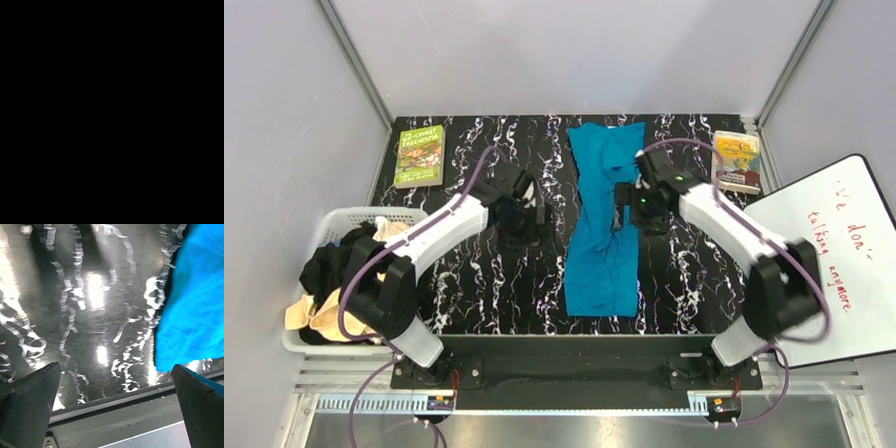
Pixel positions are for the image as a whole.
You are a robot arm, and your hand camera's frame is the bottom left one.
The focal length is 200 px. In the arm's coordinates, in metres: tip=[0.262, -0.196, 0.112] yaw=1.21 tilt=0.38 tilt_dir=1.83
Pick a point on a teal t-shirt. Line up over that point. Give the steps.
Teal t-shirt: at (214, 294)
Where the gripper would land: (91, 307)
Offset right in the picture ≈ 0.159 m
Offset up in the picture ≈ 0.003 m
Picture right, in the arm's axes = (cos(yaw), sin(yaw)) = (cos(1.21), sin(1.21)) = (0.353, 0.936)
Picture up, in the arm's axes = (-sin(yaw), cos(yaw)) = (-0.936, 0.353)
Move = offset right × picture right + offset up × picture up = 0.159 × (0.353, 0.936) + 0.003 × (-0.936, 0.353) = (0.053, 0.150) m
New position = tip + move = (0.262, -0.196) + (0.053, 0.150) = (0.315, -0.046) m
Length of the move = √(0.053² + 0.150²) = 0.159 m
Lined up before the move (within 0.02 m)? 0.159 ≥ 0.02, so no
